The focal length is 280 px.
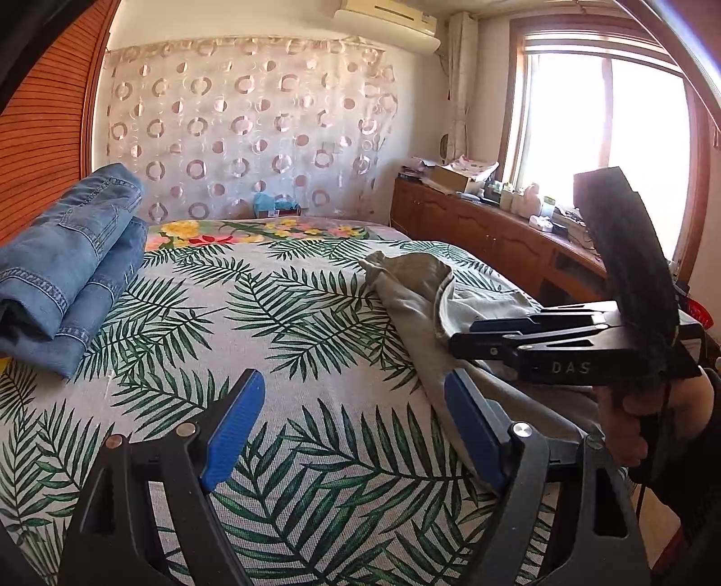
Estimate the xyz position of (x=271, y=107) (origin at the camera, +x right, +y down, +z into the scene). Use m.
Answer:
(-0.555, -1.315, 1.487)

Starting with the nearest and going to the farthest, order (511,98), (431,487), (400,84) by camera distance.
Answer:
(431,487) → (511,98) → (400,84)

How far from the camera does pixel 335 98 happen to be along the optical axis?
1585 millimetres

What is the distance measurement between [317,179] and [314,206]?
20.2cm

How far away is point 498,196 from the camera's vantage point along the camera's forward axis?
61.76 inches

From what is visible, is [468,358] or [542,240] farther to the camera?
[542,240]

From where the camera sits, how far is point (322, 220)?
4.497ft

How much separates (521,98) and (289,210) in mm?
1833

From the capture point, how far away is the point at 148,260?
0.297 metres

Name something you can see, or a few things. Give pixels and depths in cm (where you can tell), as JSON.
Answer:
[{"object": "bright window", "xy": [604, 149]}, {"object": "low wooden cabinet", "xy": [487, 238], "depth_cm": 139.0}, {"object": "sheer curtain", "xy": [253, 135], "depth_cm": 154.8}, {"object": "air conditioner", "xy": [387, 17]}]

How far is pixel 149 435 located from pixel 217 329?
0.109 metres

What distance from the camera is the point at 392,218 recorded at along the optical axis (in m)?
2.172

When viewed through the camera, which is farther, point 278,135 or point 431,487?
point 278,135

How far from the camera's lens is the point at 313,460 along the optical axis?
0.133 meters

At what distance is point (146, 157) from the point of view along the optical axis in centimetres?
131.6

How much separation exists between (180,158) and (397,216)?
1.692 meters

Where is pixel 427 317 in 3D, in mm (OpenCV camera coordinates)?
(62, 12, 228)

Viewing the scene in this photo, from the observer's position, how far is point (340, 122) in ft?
5.554
